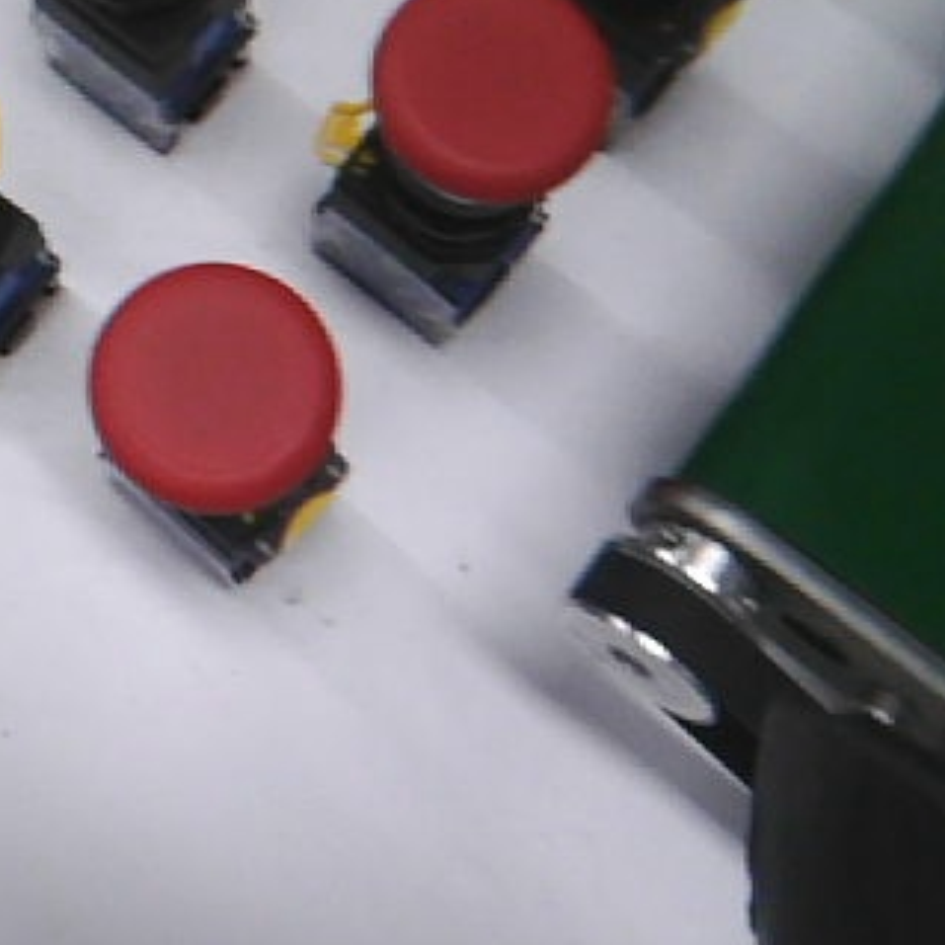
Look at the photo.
[request] If the camera turned toward the red mushroom-cap button at (211, 362) and badly overshot, from which edge of the view would the red mushroom-cap button at (211, 362) leave, right or left? Answer in JSON.
[reply] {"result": "right"}
[request] Because of the red mushroom-cap button at (211, 362), which side of the frame is the safe lane, right or left? Answer in JSON.
[reply] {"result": "right"}
